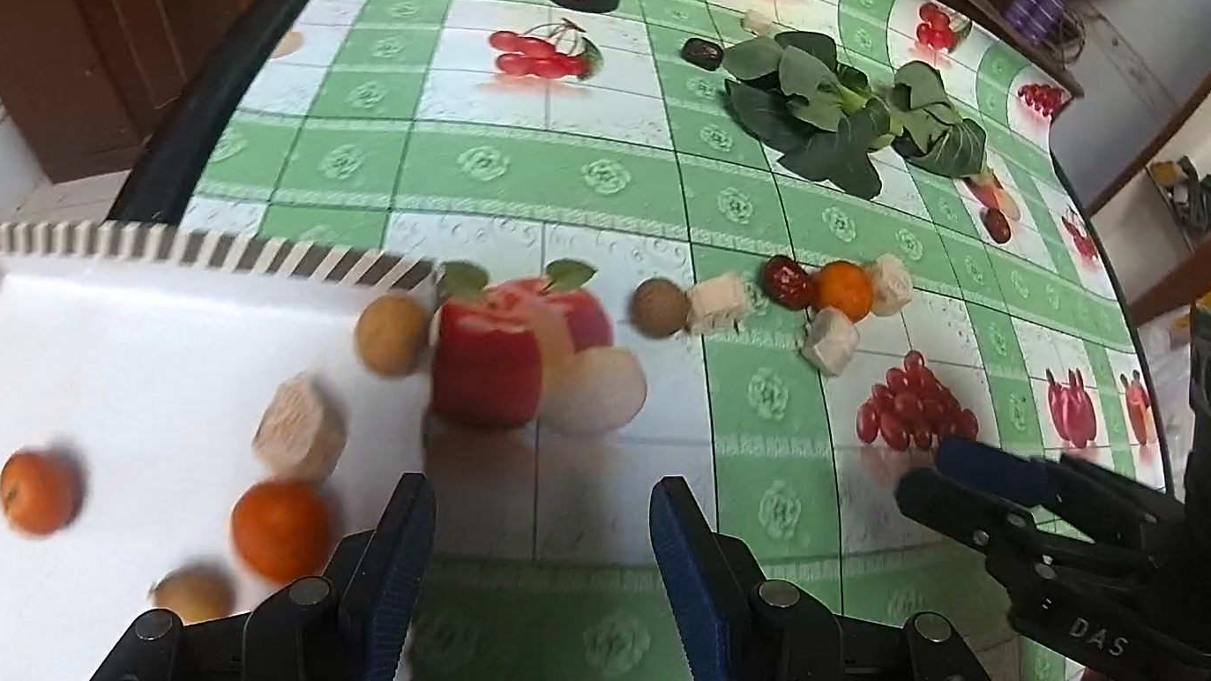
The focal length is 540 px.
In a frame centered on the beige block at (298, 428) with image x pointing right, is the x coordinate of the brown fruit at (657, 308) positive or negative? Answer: positive
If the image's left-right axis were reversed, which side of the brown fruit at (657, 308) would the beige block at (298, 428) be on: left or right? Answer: right
